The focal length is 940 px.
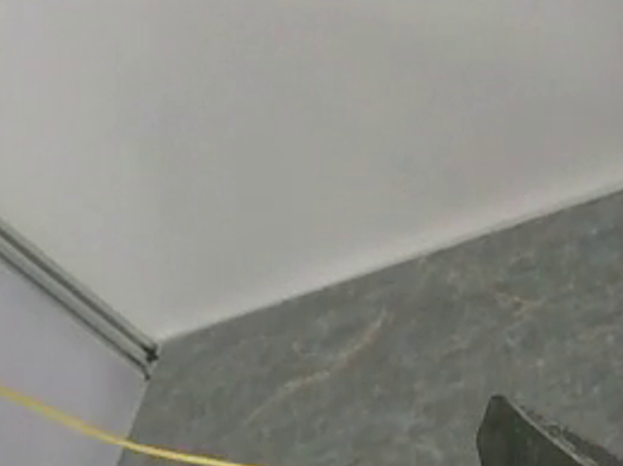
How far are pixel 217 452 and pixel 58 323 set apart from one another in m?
0.309

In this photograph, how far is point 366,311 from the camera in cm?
89.7

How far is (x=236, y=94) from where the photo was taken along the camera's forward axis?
844mm

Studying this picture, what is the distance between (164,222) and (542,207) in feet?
1.270

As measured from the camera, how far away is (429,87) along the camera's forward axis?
0.792 m

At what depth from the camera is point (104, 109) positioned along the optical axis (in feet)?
2.929

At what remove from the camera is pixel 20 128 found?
36.97 inches

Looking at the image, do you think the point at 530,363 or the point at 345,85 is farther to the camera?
the point at 345,85

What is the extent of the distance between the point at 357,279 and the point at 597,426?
34.1 centimetres

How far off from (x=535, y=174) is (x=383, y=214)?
0.490 feet

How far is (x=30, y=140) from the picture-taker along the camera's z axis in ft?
3.111

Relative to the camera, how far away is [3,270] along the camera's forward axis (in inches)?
41.79

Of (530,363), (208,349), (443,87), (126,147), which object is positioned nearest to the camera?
(530,363)

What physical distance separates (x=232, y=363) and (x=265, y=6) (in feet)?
1.281

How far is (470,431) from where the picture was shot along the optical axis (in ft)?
2.351

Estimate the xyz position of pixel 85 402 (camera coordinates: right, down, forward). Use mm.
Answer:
(-269, 201, 1091)

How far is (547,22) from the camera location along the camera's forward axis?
0.725m

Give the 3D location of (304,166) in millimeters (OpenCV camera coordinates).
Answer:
(-8, -61, 889)

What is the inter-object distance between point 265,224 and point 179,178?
99 mm

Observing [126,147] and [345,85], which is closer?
[345,85]

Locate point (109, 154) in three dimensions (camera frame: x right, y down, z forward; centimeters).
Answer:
(-20.3, -7.8, 93.6)

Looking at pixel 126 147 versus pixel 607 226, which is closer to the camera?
pixel 607 226

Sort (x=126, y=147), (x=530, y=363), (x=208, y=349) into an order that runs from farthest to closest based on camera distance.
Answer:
(x=208, y=349) → (x=126, y=147) → (x=530, y=363)
